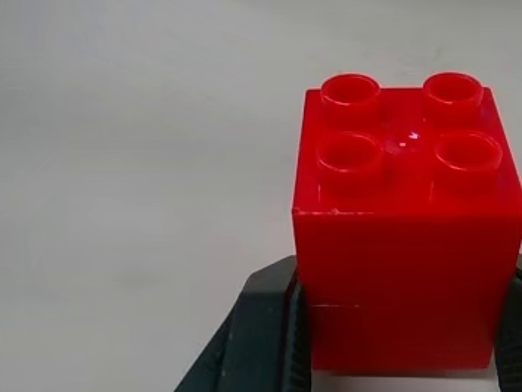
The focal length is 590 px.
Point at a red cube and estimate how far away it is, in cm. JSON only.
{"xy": [412, 210], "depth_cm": 7.3}
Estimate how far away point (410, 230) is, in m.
0.07
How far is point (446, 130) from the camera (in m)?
0.09
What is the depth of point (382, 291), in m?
0.08
